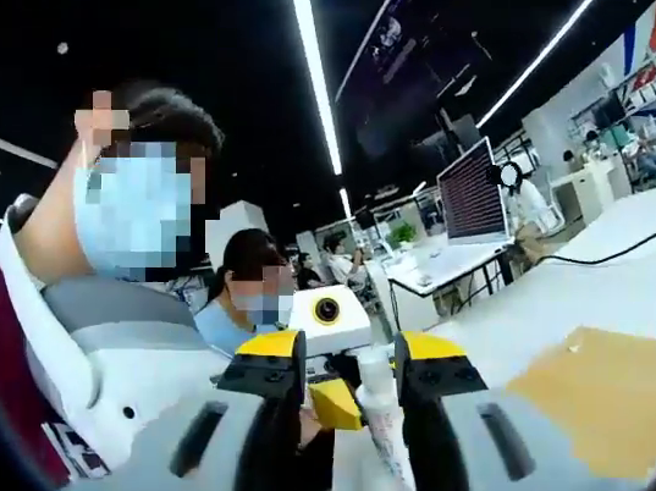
For the log: distance between the surface at (533, 307) and the surface at (451, 76)?
A. 28.8 centimeters
B. 57.0 centimeters
C. 14.6 centimeters
D. 7.4 centimeters
=> B
For the log: distance between the surface at (282, 70) and the surface at (238, 18)?
A. 80.9 centimeters
B. 51.1 centimeters
C. 128.2 centimeters
=> A
For the log: distance between the surface at (458, 175) and the surface at (401, 271)?
A. 88.1 centimeters
B. 21.8 centimeters
C. 55.3 centimeters
D. 34.8 centimeters
=> D
Compared with the surface at (458, 175), is the surface at (282, 70) farther from the camera?
A. No
B. Yes
=> B
